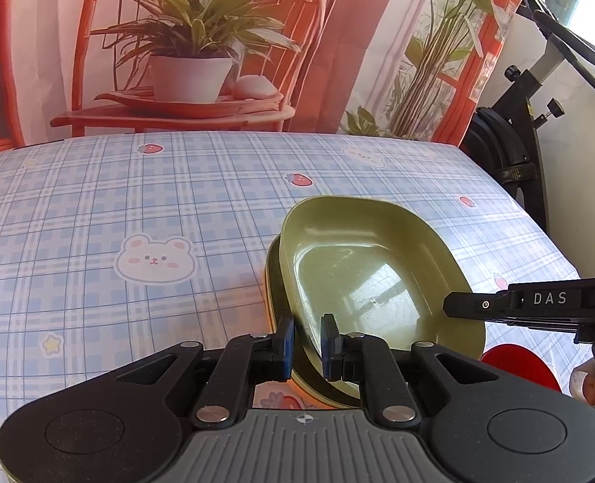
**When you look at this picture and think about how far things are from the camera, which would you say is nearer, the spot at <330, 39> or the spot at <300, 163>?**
The spot at <300, 163>.

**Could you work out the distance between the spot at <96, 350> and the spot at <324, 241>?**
0.180 meters.

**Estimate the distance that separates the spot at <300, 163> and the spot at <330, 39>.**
0.299 meters.

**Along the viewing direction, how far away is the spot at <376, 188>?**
0.388 meters.

